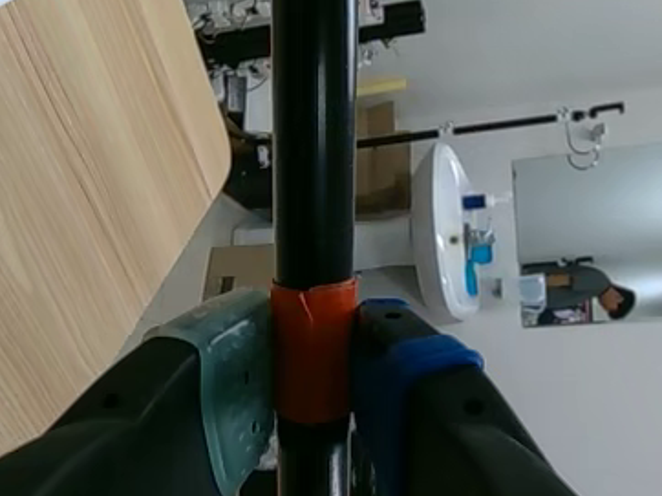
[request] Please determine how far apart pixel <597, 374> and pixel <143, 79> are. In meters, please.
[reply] 2.114 m
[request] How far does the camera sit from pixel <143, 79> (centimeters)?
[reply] 56.9 cm
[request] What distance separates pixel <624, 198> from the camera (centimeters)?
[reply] 241.5 cm
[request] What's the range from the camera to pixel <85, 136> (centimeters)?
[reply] 49.1 cm
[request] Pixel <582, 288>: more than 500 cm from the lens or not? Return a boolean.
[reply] False
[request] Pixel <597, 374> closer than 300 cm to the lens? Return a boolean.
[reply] True
